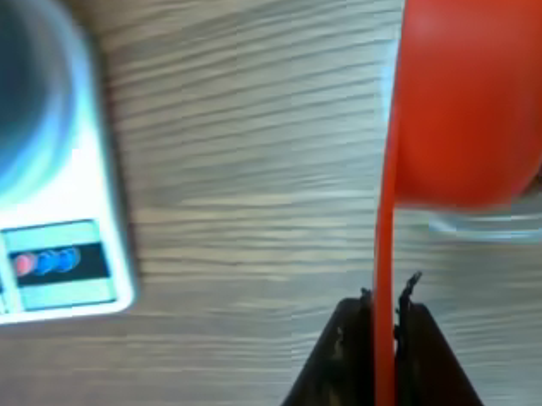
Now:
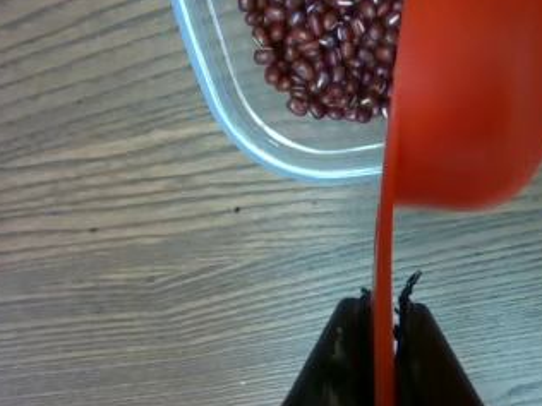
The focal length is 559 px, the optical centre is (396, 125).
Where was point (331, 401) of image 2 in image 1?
on the gripper
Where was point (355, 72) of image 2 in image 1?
hidden
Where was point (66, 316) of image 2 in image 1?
[194, 333]
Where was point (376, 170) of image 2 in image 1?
[503, 234]
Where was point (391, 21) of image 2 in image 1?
hidden
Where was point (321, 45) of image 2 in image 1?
hidden
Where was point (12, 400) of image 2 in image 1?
[128, 404]
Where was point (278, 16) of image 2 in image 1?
hidden
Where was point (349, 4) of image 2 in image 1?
hidden
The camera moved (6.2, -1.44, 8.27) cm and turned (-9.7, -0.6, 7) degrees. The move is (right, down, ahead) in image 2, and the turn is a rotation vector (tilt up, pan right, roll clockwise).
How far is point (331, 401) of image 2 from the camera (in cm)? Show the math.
Same point in image 1: it moves with the camera, so can't triangulate
Depth ≈ 6.0 cm
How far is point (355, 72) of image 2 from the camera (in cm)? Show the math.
Same point in image 1: hidden, so can't triangulate
Depth ≈ 20.8 cm
